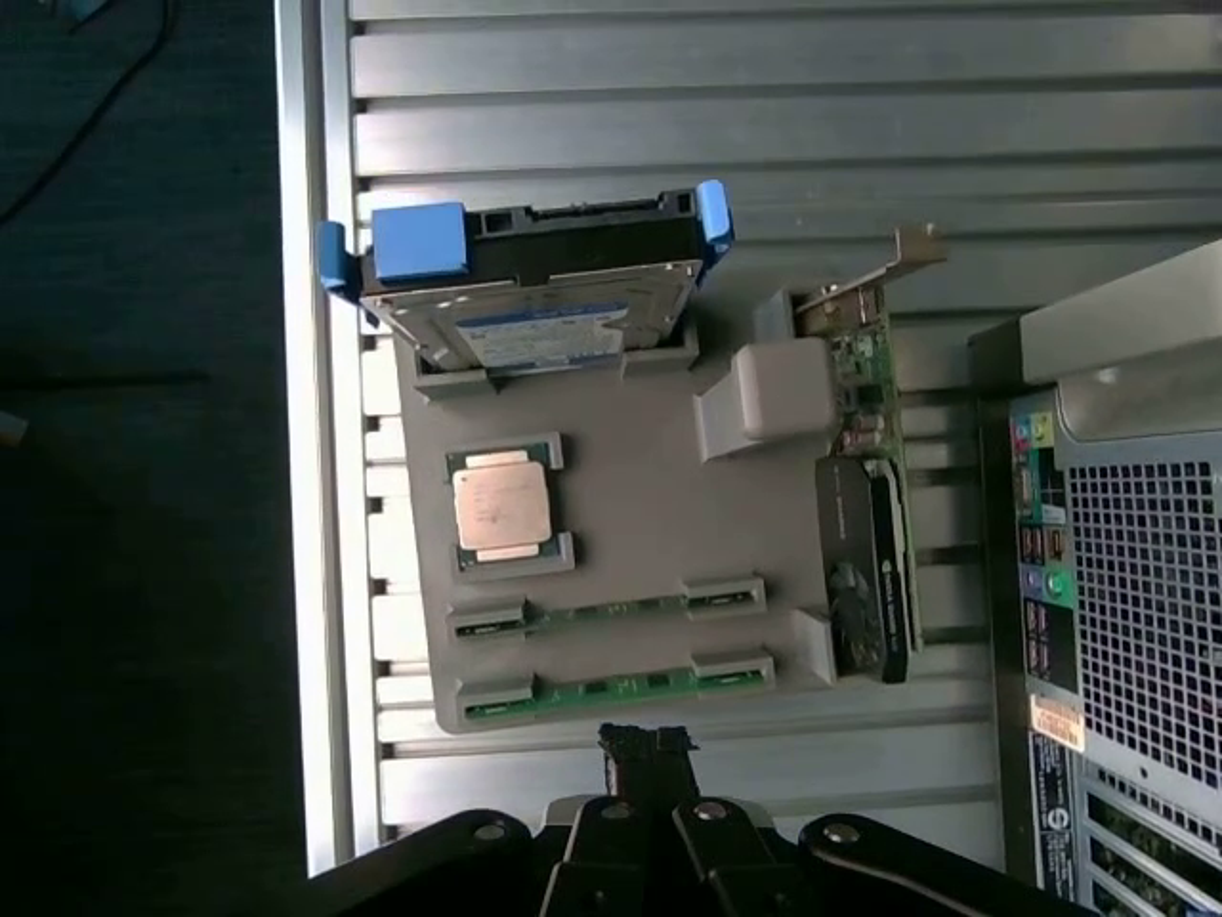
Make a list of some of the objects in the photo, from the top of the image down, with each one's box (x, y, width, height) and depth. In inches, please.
hard drive: [321, 181, 412, 195]; 8.8 in
silver computer case: [1016, 243, 206, 672]; 11.1 in
gray plastic tray: [397, 323, 432, 409]; 14.3 in
CPU processor: [447, 434, 128, 147]; 13.7 in
hard drive: [815, 457, 94, 227]; 11.8 in
green RAM stick: [453, 577, 313, 63]; 13.6 in
green RAM stick: [464, 661, 307, 59]; 13.6 in

